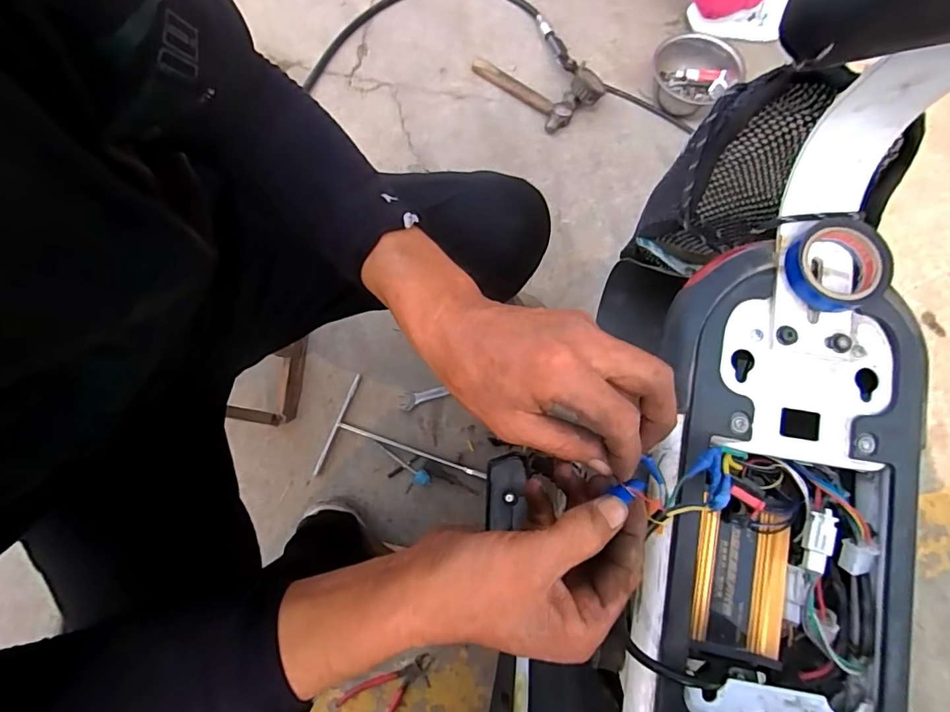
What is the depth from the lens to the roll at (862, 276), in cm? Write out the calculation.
Edges: (783, 265), (893, 265)
Real size across the line of sight ≈ 7.0 cm
Apparent size = 893 − 783 = 110 px
Focal length ≈ 490 px
Distance from the camera = focal length × real size / apparent size = 490 × 7.0 / 110 = 31.2 cm
